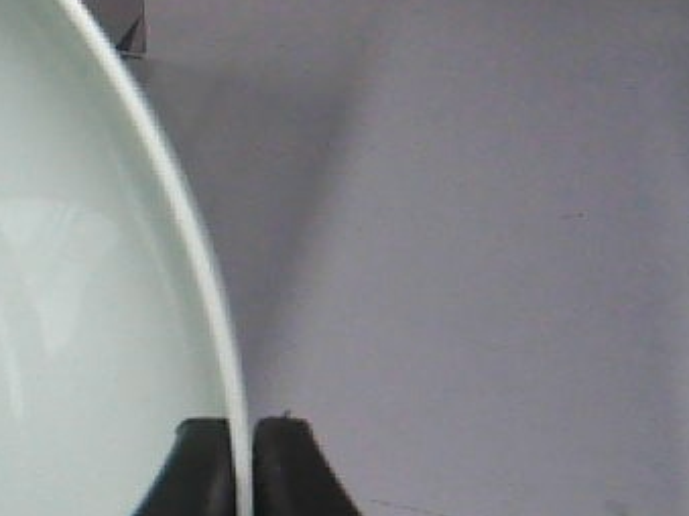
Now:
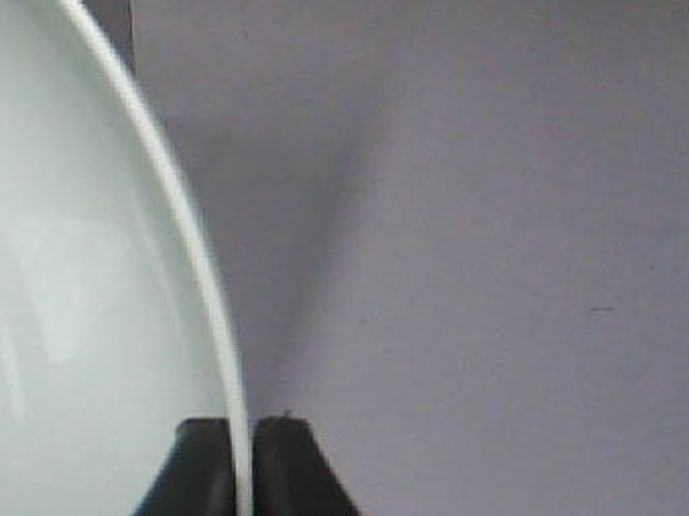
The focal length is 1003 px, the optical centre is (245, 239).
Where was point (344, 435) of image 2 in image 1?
[347, 320]
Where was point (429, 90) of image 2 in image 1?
[415, 37]
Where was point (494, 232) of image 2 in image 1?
[477, 156]
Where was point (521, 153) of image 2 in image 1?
[500, 90]
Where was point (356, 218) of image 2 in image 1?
[352, 146]
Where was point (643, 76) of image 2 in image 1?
[611, 23]
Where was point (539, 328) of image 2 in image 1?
[518, 232]
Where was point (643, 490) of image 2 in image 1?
[609, 358]
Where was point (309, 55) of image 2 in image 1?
[304, 9]
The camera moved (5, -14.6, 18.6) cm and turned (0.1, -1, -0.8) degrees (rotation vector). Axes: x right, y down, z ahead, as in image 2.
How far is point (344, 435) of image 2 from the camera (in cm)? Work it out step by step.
In image 1: (347, 320)
Lens distortion: small
With the camera's turn undone = (347, 320) rotated by (-0.1, 1, 0.8) degrees = (364, 323)
Shift in y = 323 - 435 = -112 px
Pixels from centre = 323 - 239 = 84 px
Depth = (focal length · move down - pixels from centre · move ahead) / shift = (1003 · (-14.6) - 84 · 18.6) / (-112) = (-14643.8 - 1562.4) / (-112) = -16206.2 / (-112) = 144.7 cm
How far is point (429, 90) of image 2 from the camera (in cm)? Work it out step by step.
In image 1: (415, 37)
Lens distortion: small
With the camera's turn undone = (415, 37) rotated by (-0.1, 1, 0.8) degrees = (436, 41)
Shift in y = 41 - 90 = -49 px
Pixels from centre = 41 - 239 = -198 px
Depth = (focal length · move down - pixels from centre · move ahead) / shift = (1003 · (-14.6) - (-198) · 18.6) / (-49) = (-14643.8 - (-3682.8)) / (-49) = -10961 / (-49) = 223.7 cm
